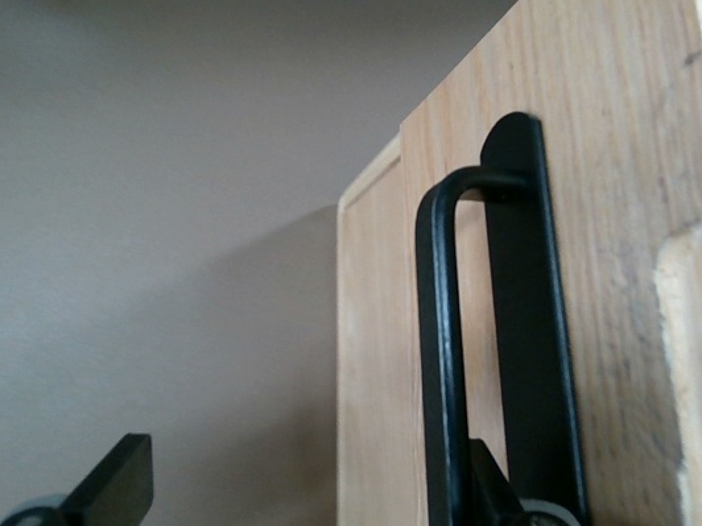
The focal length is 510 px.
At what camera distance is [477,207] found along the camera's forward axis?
177 millimetres

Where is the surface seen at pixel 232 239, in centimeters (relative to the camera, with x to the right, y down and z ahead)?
(-8.9, -1.8, 38.1)

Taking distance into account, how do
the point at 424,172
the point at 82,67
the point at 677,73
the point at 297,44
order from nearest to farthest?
the point at 677,73 < the point at 424,172 < the point at 82,67 < the point at 297,44

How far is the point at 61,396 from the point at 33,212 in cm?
12.4

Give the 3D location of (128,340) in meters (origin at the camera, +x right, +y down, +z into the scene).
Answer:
(-0.151, 0.053, 0.343)

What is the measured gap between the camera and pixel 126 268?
1.155ft

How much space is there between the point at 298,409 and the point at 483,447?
0.252 metres

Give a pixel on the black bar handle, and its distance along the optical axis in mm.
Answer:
(444,367), 129 mm

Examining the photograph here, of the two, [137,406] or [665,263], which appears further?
[137,406]

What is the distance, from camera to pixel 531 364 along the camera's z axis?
148 mm

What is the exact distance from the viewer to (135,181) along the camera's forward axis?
36.6 centimetres

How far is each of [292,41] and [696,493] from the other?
0.418 metres

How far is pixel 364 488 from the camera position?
1.015ft

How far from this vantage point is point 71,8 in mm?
374

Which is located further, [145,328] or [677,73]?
[145,328]

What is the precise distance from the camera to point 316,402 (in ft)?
1.234

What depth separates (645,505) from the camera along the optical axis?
4.55 inches

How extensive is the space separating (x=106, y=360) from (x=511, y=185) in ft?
0.961
